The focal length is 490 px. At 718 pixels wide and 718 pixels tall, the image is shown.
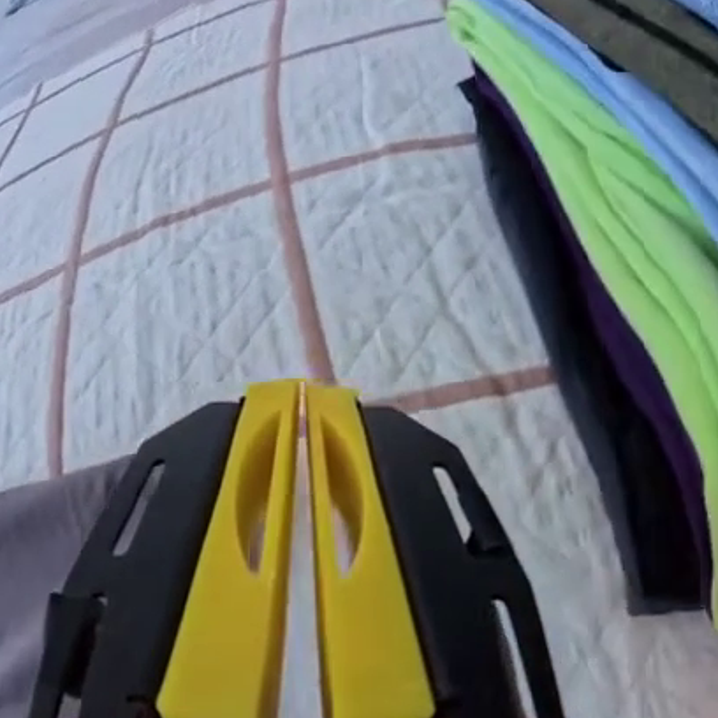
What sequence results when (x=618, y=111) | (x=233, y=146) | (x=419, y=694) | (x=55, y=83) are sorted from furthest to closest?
(x=55, y=83), (x=233, y=146), (x=618, y=111), (x=419, y=694)

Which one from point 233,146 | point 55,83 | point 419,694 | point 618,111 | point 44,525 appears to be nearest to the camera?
point 419,694

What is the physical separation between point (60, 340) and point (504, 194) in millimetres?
278

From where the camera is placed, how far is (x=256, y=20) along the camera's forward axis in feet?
1.463

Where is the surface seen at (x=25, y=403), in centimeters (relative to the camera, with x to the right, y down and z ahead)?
(-20.8, 2.0, 26.3)

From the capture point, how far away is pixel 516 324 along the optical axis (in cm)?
23.5

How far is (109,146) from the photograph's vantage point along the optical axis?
380mm

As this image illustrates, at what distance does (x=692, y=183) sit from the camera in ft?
0.409

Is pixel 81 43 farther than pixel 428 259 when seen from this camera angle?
Yes

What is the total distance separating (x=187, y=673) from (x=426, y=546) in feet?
0.142

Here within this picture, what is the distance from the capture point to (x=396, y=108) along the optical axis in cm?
32.4

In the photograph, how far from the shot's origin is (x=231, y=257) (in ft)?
0.926

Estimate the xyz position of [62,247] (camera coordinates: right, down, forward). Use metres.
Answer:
(-0.217, -0.092, 0.327)

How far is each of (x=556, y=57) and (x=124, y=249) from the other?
0.899ft

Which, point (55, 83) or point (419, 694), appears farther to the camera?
point (55, 83)

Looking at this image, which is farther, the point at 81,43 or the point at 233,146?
the point at 81,43

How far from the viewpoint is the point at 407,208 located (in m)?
0.276

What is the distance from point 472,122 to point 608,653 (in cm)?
30.5

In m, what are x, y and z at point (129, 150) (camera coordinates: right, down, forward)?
(-0.183, -0.180, 0.369)

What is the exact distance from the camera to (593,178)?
17.0cm

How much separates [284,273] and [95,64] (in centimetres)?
46.9

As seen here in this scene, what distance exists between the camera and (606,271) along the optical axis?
16.2 centimetres

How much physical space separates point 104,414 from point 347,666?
0.765 feet
